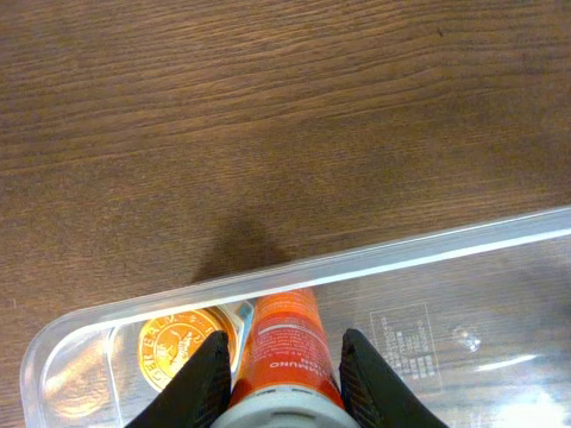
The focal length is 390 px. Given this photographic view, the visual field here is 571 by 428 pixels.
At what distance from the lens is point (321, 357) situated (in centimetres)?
9.3

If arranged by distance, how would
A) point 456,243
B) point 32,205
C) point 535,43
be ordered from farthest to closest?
point 32,205
point 535,43
point 456,243

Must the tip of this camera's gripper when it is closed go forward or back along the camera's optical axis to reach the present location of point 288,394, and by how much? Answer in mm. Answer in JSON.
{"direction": "back", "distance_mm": 25}

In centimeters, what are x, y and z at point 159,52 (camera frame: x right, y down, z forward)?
(-6.9, -8.8, 21.1)

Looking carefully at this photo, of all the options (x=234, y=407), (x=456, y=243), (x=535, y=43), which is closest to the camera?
(x=234, y=407)

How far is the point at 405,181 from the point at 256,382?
15.1cm

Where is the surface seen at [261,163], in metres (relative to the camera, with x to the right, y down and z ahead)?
(-0.013, -0.027, 0.207)

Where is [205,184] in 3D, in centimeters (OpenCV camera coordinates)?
(-4.3, -1.6, 20.9)

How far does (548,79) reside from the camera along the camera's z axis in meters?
0.196

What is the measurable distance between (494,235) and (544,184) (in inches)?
4.81

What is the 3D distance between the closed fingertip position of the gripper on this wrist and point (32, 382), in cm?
7.8

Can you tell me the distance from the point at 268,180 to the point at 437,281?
103 mm

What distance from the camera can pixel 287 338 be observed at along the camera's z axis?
0.097 metres

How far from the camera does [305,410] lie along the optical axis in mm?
67

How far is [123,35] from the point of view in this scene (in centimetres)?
21.3

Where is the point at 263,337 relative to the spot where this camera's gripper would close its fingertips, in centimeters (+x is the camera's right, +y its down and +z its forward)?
(-0.6, -0.1, 0.7)

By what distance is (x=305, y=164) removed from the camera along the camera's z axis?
0.674 ft

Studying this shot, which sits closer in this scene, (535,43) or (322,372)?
(322,372)

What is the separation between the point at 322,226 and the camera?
0.672 ft

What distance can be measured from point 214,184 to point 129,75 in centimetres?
7.7

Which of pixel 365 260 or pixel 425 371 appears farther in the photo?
pixel 425 371

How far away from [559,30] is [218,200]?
0.198 metres

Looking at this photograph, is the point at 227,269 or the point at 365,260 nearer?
the point at 365,260

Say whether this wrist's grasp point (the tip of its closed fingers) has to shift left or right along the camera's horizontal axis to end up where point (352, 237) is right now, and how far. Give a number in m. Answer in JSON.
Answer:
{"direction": "right", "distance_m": 0.035}

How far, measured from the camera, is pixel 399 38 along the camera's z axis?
0.202 metres

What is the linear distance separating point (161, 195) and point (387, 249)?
5.65 inches

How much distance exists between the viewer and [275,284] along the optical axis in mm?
107
